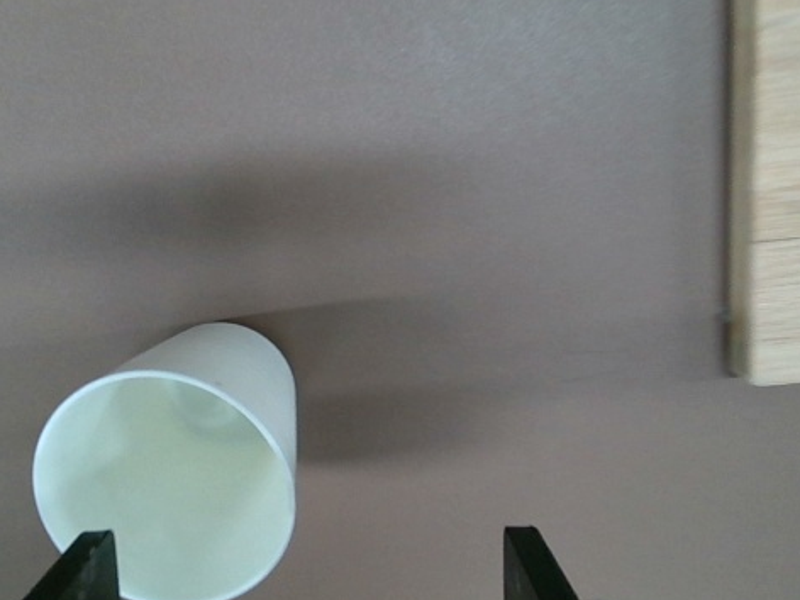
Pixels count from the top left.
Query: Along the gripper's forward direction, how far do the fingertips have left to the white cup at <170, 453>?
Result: approx. 3.2 inches
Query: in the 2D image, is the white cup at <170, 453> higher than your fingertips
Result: yes
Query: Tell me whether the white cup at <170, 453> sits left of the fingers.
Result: yes
